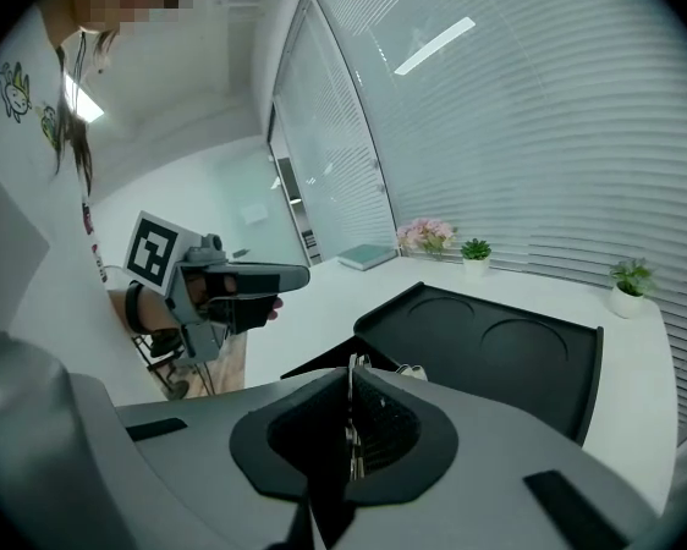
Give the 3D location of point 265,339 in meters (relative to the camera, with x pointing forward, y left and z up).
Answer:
(0.444, 0.201, -0.166)

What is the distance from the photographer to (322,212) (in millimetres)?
1336

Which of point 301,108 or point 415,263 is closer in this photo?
point 415,263

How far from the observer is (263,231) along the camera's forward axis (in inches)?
81.83

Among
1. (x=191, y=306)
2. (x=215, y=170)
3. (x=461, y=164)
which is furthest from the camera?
(x=215, y=170)

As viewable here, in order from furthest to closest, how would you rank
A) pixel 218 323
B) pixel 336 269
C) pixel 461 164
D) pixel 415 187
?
pixel 336 269 > pixel 415 187 > pixel 461 164 > pixel 218 323

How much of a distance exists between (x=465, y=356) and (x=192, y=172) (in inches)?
104.42

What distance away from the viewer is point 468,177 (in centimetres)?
37.4

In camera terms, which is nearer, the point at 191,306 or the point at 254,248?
the point at 191,306

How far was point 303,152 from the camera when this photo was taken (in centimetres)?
120.9

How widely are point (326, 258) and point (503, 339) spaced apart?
5.150 ft

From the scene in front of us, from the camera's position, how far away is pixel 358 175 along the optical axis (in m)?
0.761

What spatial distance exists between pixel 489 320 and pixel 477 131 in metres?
0.418

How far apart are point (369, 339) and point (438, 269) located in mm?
381

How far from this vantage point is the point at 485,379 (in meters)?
0.131

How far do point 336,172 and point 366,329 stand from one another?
0.913 m

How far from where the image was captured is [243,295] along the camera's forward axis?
17.8cm

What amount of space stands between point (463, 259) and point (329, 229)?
106.2cm

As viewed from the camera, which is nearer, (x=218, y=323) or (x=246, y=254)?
(x=218, y=323)

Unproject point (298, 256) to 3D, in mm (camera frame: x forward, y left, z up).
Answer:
(2327, 572, 244)

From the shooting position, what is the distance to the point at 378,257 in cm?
70.6

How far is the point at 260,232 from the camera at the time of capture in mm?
2067

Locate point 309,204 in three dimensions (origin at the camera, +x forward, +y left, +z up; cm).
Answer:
(152.8, 29.1, 60.8)
